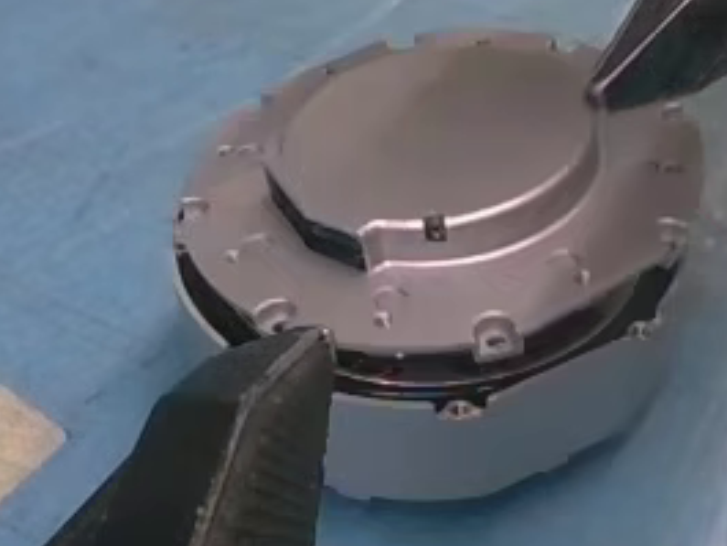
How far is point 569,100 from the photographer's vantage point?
18.9cm

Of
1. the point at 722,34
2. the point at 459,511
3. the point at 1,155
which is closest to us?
the point at 722,34

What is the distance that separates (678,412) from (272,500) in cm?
13.9

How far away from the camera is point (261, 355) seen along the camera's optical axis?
0.313 ft

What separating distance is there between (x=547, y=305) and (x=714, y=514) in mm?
56

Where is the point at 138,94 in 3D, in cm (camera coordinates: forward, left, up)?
(29.7, 5.9, 4.8)

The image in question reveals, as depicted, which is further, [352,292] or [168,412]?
[352,292]

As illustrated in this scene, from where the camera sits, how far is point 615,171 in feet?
0.596

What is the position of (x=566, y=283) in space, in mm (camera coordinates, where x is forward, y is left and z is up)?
(165, -31, -2)

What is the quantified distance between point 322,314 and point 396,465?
2.8cm

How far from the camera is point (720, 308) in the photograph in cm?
22.6

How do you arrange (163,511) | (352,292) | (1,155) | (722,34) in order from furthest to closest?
(1,155) > (352,292) > (722,34) > (163,511)

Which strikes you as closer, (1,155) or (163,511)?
(163,511)

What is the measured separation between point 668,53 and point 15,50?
0.228 metres

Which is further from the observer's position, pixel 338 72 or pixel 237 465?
pixel 338 72

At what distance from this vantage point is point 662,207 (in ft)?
0.575

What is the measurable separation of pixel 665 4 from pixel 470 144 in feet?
0.163

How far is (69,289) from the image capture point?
9.45 inches

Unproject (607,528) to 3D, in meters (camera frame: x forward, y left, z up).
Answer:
(0.187, -0.043, -0.045)

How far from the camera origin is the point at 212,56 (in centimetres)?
31.2

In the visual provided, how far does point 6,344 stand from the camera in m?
0.228

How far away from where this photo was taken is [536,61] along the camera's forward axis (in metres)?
0.199

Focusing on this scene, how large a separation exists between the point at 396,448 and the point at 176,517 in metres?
0.101
